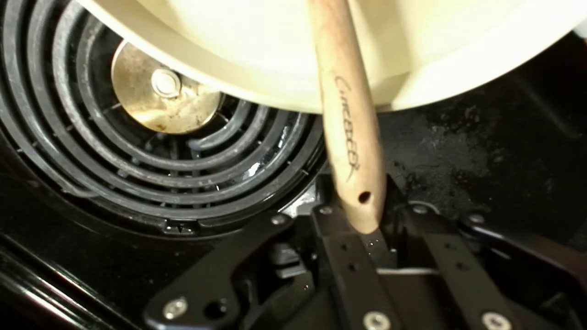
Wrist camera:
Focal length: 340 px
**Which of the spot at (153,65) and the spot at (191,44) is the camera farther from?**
spot at (153,65)

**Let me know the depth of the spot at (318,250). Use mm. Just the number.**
112

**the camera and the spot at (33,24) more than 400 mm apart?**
No

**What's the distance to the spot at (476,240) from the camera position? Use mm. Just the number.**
115

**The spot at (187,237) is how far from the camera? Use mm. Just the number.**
238

